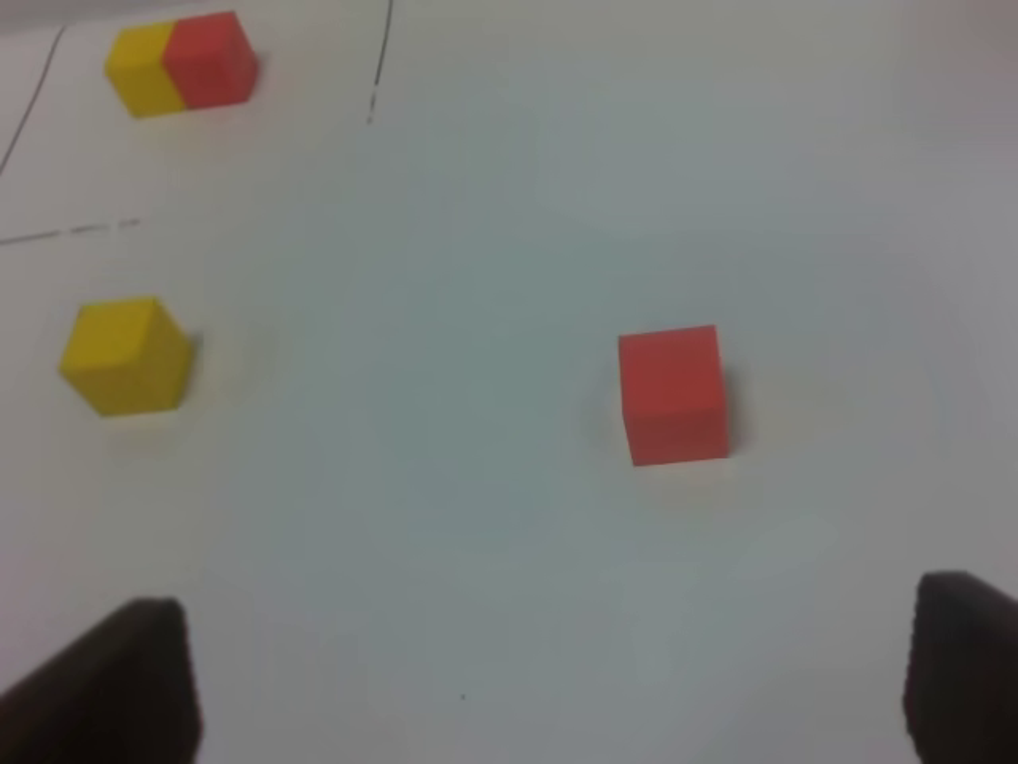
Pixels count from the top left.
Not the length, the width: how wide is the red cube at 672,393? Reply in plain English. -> A gripper closing on the red cube at 672,393 needs an opening of about 3.6 centimeters.
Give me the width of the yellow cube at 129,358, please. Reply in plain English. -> Width-wise, the yellow cube at 129,358 comes in at 5.7 centimeters.
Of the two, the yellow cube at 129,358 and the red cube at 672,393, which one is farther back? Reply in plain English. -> Between the yellow cube at 129,358 and the red cube at 672,393, the object deeper in the scene is the yellow cube.
